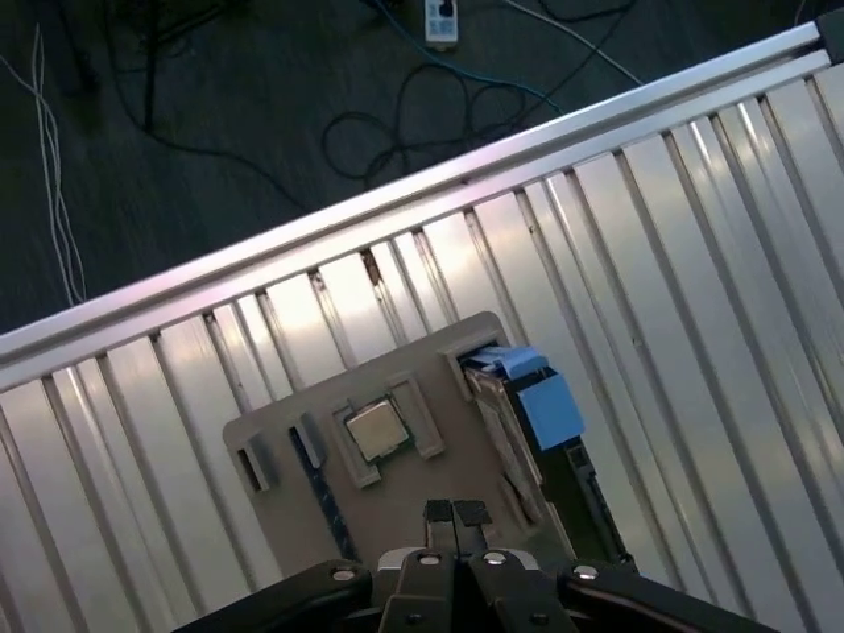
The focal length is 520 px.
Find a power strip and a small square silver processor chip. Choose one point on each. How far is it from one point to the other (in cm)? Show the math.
Power strip: at (446, 32), depth: about 122.4 cm
Small square silver processor chip: at (376, 429), depth: about 34.9 cm
Offset across the image: about 76.4 cm
Depth offset = 122.4 - 34.9 = 87.5 cm
Straight-line distance = sqrt(offset across the image^2 + depth offset^2) = sqrt(76.4^2 + 87.5^2) = 116.2 cm
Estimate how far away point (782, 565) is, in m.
0.38
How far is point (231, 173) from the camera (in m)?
1.21
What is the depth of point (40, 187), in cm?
119.5
